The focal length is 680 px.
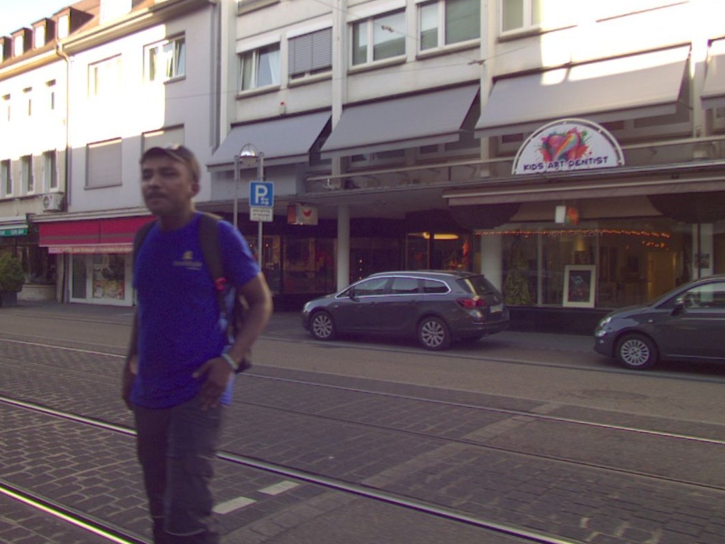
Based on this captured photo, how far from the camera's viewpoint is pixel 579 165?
1487cm

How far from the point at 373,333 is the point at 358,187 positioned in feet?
21.1

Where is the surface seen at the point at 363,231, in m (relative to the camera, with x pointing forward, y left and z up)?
(24.25, 0.01, 1.41)

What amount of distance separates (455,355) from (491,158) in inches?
232

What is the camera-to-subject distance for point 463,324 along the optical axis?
43.3ft

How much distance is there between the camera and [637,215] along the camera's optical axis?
15353 mm

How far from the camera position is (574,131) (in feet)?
48.8

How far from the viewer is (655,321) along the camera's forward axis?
11348 millimetres

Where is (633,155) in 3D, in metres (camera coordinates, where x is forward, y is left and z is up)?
(15.78, -5.81, 2.48)

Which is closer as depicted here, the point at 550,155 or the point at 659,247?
the point at 550,155

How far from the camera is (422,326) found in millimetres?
13770

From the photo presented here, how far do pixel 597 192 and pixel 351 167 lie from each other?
24.7ft

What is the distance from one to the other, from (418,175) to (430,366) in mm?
8004

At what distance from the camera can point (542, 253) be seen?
848 inches

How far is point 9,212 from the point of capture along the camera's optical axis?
97.1 ft

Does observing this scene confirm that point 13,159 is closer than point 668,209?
No

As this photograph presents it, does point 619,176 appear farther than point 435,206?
No

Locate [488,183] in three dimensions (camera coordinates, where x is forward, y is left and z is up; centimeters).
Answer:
(1532, -269, 189)

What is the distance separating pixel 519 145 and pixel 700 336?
7485 millimetres

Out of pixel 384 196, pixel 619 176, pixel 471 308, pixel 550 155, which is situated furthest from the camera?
pixel 384 196

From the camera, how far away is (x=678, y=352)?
11159mm

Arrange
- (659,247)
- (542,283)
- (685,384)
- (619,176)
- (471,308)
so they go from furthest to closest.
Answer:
1. (659,247)
2. (542,283)
3. (619,176)
4. (471,308)
5. (685,384)

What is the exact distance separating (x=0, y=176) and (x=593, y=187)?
88.3ft
